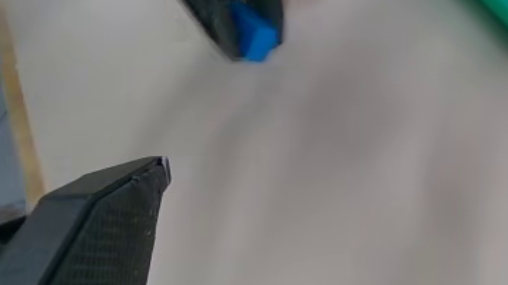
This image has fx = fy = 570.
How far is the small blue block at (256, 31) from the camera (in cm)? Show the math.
Actual span ≈ 2.3 cm
Endpoints: (251, 9), (263, 60)
Apparent span = √((263 - 251)² + (60 - 9)²) = 52 px
Depth = focal length × actual span / apparent span = 570 × 2.3 / 52 = 25.2 cm
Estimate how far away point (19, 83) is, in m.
0.230
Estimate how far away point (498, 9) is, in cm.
26.2
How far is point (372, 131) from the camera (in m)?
0.234
